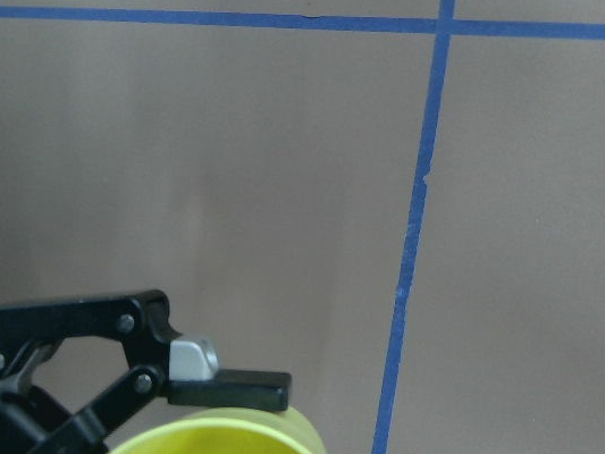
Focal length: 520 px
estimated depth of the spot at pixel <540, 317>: 348 mm
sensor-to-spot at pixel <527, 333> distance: 351 mm
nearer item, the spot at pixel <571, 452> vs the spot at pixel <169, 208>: The spot at pixel <571, 452>
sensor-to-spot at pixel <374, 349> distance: 381 mm
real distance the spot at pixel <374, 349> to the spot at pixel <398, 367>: 21 mm
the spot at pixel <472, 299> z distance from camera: 360 mm
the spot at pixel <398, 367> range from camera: 376 mm
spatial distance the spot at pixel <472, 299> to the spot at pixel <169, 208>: 241 mm
